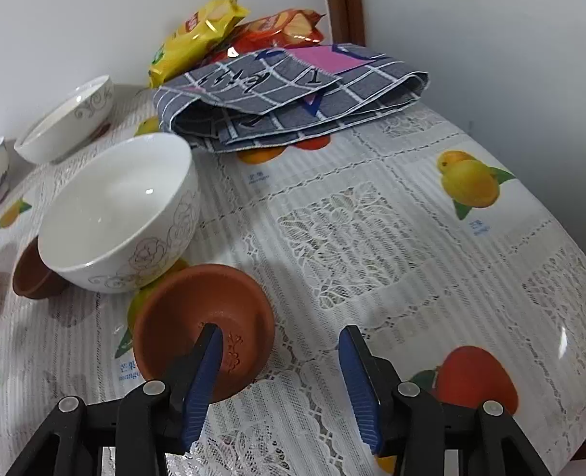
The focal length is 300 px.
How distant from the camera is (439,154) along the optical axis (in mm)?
230

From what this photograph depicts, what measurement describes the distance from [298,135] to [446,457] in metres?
0.256

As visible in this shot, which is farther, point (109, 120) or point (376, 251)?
point (109, 120)

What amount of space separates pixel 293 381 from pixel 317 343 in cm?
2.4

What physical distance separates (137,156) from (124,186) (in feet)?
0.085

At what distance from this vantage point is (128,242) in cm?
13.0

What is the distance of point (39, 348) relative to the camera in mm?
160

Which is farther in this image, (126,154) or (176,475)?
(126,154)

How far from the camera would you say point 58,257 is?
14.5 cm

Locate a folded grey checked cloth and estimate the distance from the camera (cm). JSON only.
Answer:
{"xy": [293, 92], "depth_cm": 26.9}

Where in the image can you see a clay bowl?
(201, 318)

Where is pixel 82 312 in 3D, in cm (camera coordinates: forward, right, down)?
(17.7, -15.8, 5.4)

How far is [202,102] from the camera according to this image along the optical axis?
0.263 metres

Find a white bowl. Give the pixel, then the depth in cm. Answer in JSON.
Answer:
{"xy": [120, 222], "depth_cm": 20.8}

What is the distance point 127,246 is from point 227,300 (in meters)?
0.058

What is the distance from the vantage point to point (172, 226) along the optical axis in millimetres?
151

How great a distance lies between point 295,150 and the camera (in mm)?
249

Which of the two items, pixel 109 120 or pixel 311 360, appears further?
pixel 109 120

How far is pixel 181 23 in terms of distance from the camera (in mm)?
411

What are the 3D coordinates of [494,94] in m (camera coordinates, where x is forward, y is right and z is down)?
(0.297, 0.270, -0.196)
